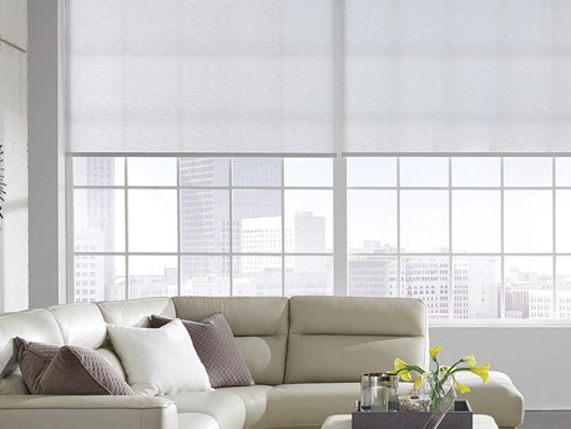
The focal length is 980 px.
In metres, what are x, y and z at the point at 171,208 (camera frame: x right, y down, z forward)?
(-0.85, -0.04, 7.38)

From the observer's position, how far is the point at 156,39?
7.30 meters

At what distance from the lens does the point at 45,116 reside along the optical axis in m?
7.25

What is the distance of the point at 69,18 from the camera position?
7.34m

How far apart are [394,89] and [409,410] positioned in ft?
11.8

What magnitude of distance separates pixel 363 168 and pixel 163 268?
5.48 ft

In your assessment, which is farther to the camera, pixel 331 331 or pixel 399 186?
pixel 399 186

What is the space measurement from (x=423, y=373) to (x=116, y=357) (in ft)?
5.03

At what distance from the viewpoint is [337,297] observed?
574cm

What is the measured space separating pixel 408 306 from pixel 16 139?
2607mm

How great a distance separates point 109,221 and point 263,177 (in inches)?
47.5

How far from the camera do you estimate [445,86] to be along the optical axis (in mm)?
7228

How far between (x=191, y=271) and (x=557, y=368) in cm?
279

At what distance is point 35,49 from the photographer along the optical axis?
23.9 feet

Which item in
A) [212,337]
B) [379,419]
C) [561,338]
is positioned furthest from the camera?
[561,338]

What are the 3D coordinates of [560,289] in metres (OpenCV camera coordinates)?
(2.07, 0.57, 7.31)

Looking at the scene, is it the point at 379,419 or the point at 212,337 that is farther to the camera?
the point at 212,337

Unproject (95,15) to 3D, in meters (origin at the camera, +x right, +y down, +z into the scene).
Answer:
(-1.40, -1.46, 7.33)

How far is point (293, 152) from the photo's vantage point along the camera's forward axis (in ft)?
23.7

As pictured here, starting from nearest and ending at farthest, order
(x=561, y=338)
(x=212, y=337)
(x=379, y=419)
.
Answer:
1. (x=379, y=419)
2. (x=212, y=337)
3. (x=561, y=338)

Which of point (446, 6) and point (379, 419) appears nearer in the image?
point (379, 419)

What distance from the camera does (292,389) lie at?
16.8ft

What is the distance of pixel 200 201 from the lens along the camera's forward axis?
7.37 m
